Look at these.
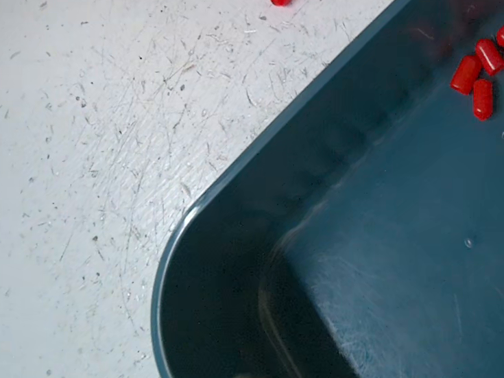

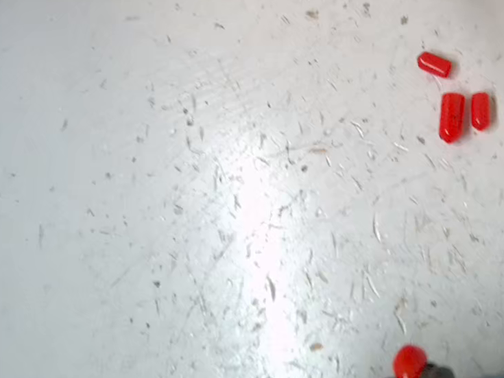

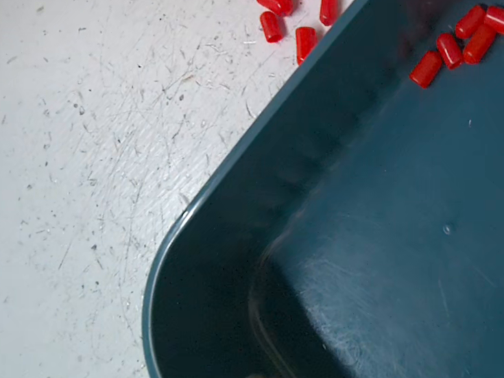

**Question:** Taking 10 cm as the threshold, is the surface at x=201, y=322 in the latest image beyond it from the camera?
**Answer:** Yes

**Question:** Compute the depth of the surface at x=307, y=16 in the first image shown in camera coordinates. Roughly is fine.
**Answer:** 27 cm

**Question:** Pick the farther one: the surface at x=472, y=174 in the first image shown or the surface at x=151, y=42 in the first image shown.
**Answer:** The surface at x=151, y=42 in the first image shown

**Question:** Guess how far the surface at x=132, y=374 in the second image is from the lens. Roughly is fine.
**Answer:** 29 cm

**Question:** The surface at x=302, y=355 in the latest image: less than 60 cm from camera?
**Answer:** Yes

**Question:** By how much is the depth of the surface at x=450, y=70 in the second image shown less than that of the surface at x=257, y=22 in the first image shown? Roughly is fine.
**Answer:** 7 cm

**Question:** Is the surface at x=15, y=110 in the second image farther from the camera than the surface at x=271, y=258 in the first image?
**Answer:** Yes

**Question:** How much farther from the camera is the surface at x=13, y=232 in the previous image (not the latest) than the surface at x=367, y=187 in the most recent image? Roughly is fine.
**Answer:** 9 cm

